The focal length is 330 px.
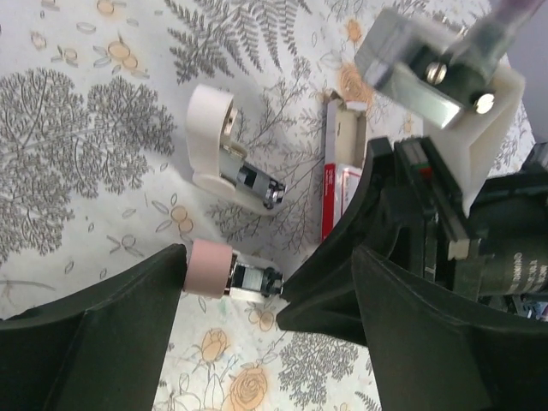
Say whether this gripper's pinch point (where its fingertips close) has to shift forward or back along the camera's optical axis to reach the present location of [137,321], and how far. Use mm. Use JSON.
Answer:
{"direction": "back", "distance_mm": 51}

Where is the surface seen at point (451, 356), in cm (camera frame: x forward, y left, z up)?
(6.8, -3.6, -3.0)

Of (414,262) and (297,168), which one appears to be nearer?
(414,262)

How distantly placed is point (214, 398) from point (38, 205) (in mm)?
143

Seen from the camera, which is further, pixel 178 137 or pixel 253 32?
pixel 253 32

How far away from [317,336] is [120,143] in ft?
0.61

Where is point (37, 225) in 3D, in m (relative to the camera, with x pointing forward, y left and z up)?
(0.154, 0.112, -0.007)

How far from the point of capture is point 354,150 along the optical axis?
11.00 inches

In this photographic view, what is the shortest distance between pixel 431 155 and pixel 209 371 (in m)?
0.17

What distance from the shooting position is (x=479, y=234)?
12.2cm

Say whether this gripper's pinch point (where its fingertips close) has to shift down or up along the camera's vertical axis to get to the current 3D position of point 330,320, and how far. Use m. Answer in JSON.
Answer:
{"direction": "down", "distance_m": 0.046}

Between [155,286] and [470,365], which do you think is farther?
[155,286]

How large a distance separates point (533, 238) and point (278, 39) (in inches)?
8.18

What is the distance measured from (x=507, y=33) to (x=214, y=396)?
0.22 meters

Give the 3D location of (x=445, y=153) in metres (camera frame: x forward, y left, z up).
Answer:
(0.138, -0.071, 0.024)

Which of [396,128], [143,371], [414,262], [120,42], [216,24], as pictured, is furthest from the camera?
[396,128]

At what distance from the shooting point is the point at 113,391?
0.276ft

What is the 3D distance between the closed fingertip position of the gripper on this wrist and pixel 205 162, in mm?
56

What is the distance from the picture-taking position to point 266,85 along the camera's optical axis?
9.41 inches

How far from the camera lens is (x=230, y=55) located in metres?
0.22

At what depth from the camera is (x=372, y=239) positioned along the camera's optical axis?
0.15 metres

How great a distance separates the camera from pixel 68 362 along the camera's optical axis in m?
0.07

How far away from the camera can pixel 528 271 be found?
142 mm

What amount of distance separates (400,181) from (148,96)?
0.15m

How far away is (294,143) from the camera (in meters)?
0.25

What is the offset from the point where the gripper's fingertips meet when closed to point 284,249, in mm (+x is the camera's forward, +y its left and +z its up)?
(86, -10, -9)

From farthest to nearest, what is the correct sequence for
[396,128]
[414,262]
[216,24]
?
[396,128] → [216,24] → [414,262]
